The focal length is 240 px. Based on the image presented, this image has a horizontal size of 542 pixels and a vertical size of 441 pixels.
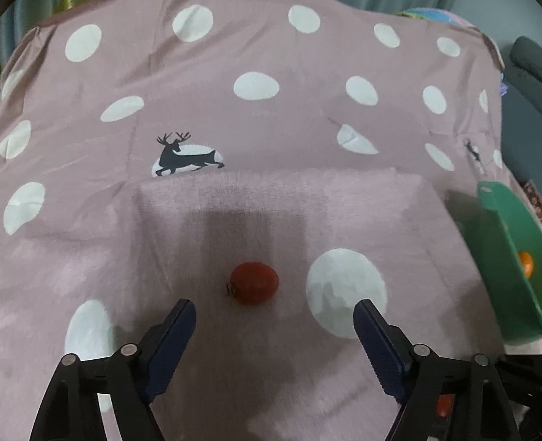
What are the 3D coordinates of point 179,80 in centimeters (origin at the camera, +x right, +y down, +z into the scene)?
(-14.3, -22.1, 30.2)

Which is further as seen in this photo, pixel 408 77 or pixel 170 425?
pixel 408 77

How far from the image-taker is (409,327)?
147 mm

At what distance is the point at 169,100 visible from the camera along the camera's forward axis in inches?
11.23

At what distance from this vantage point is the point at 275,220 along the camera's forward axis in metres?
0.177

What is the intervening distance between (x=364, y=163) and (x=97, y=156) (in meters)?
0.286

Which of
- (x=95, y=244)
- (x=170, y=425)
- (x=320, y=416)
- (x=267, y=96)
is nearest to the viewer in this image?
(x=170, y=425)

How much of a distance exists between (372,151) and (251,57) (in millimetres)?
256

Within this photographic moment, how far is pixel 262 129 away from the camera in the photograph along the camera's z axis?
0.264m

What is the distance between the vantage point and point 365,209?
0.652 feet

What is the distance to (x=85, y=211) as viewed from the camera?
15.9cm

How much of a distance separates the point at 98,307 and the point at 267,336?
0.108 meters

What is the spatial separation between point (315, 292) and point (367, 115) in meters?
0.318

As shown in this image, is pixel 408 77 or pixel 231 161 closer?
pixel 231 161

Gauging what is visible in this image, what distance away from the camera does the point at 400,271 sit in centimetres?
17.5

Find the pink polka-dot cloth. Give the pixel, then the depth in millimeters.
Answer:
[262,138], 252 millimeters

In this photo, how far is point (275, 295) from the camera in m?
0.155

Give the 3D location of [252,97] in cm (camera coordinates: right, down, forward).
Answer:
(-2.7, -17.8, 30.6)
